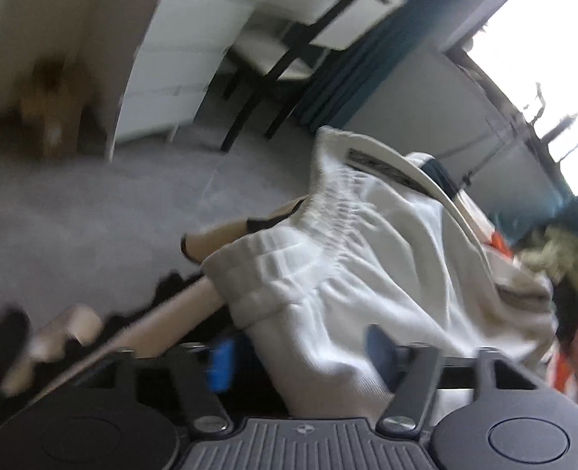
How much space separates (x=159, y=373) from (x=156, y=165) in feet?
3.856

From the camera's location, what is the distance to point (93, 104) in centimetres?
95.2

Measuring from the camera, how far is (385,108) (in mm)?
1729

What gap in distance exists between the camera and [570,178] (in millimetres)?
1278

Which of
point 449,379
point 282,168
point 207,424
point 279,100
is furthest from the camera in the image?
point 279,100

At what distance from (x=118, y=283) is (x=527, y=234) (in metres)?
1.782

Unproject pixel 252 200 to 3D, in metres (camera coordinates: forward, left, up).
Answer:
(1.288, 0.148, 0.139)

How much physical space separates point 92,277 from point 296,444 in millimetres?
904

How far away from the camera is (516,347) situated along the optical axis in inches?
13.83

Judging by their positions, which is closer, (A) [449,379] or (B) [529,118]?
(A) [449,379]

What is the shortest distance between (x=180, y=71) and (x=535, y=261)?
162.6 cm

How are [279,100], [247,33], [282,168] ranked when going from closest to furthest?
[247,33]
[282,168]
[279,100]

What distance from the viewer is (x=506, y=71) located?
133.6 centimetres

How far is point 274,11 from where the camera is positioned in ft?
3.135

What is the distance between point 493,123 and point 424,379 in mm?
1736

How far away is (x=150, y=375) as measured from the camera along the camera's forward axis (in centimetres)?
8.1

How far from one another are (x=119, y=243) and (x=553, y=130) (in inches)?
84.63

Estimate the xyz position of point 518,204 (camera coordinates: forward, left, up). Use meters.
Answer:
(1.430, -1.265, 0.189)

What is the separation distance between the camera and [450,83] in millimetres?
1476

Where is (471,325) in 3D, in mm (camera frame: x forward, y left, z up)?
(352, -236, -115)

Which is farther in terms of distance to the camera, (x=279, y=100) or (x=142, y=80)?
(x=279, y=100)

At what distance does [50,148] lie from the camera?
0.840 metres

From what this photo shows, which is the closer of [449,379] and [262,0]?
[449,379]
